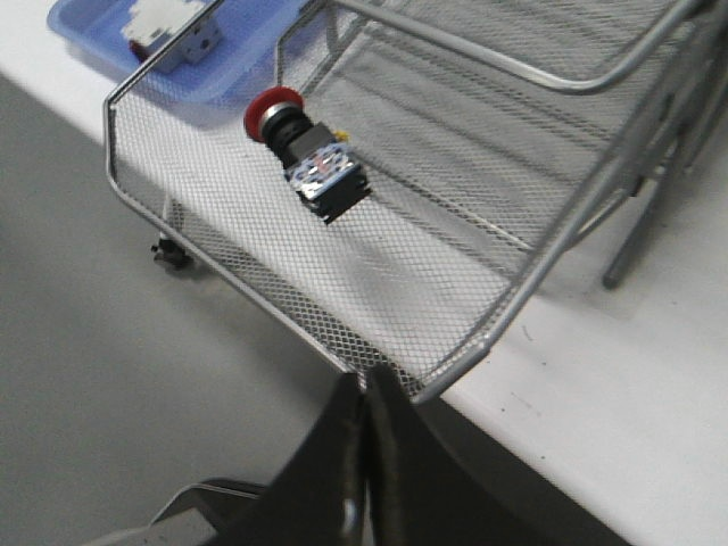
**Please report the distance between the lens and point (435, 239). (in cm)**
39.1

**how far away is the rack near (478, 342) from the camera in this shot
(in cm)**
22.6

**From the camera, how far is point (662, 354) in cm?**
32.7

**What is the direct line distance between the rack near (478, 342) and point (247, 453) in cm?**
99.4

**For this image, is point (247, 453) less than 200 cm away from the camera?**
Yes.

